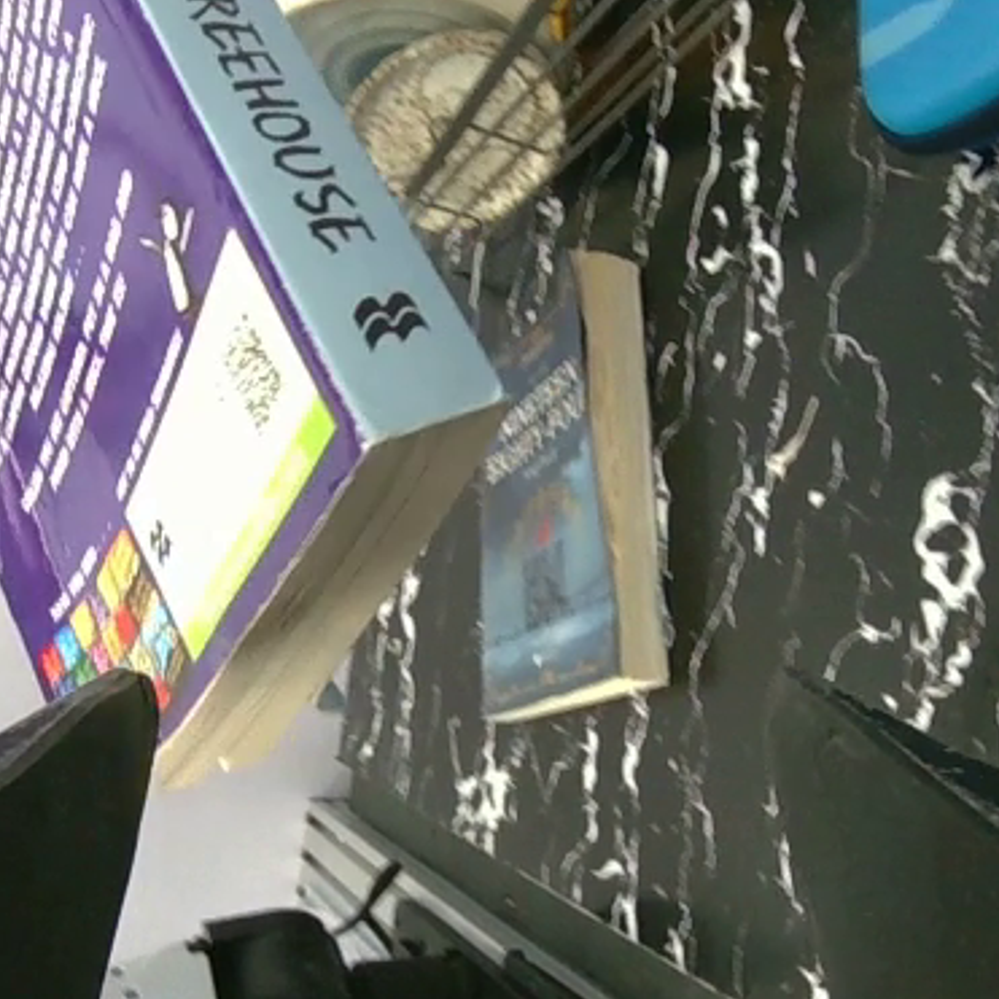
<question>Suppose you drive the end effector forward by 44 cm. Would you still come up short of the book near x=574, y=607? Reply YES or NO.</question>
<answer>NO</answer>
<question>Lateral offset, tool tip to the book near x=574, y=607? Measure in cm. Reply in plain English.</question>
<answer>5.0 cm to the right to line up with the book near x=574, y=607.</answer>
